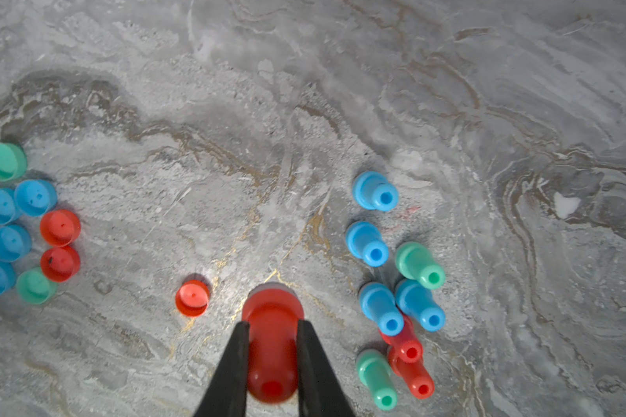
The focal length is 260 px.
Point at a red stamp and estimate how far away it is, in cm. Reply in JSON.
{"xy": [272, 359], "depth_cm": 7.9}
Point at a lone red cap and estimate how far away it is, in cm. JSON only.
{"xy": [192, 299], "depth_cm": 21.4}
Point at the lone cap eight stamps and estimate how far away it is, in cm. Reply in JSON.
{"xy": [382, 306], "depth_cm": 18.9}
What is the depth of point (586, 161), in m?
0.205
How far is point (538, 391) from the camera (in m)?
0.229
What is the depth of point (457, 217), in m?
0.209
